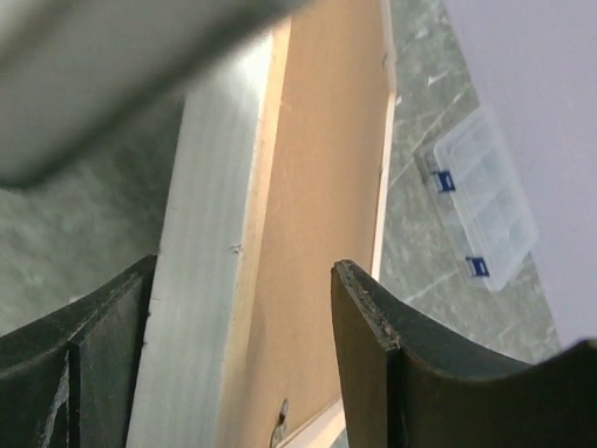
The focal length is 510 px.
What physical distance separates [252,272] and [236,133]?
1.44 inches

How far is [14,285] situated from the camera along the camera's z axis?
0.329 m

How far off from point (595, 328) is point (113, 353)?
839 millimetres

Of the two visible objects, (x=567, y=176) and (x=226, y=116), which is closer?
(x=226, y=116)

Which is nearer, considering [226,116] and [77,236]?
[226,116]

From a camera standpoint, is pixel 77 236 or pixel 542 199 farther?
pixel 542 199

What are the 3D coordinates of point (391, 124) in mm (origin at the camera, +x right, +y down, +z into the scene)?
(99, -107, 550)

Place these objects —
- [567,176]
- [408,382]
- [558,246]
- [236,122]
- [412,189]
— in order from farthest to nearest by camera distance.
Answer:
[558,246] → [567,176] → [412,189] → [236,122] → [408,382]

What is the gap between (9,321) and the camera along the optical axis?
32.6 cm

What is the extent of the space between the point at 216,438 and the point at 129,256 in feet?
0.951

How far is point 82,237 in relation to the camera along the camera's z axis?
36.0 cm

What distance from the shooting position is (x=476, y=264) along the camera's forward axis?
0.631 meters

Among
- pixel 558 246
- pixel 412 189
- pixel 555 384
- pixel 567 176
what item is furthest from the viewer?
pixel 558 246

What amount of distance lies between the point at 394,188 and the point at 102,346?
521 mm

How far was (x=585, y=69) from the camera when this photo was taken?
616 mm

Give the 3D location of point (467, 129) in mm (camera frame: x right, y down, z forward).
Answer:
(202, -114, 621)

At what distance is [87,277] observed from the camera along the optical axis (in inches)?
14.17

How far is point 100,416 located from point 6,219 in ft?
0.938

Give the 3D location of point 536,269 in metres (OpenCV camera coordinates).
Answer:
(0.359, 0.068, 0.792)

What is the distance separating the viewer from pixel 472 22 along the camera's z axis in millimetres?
674

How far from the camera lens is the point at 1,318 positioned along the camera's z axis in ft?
1.059

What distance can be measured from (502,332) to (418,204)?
0.244m

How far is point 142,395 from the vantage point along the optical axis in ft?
0.377
